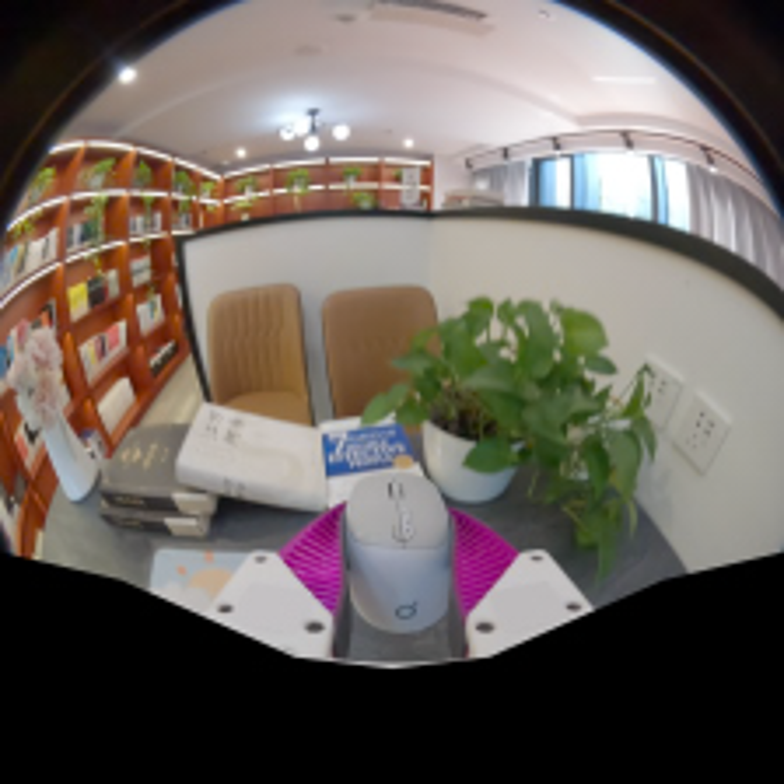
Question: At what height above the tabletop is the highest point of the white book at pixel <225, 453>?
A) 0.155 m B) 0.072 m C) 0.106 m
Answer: C

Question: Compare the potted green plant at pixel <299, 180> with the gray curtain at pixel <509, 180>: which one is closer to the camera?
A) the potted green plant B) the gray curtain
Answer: B

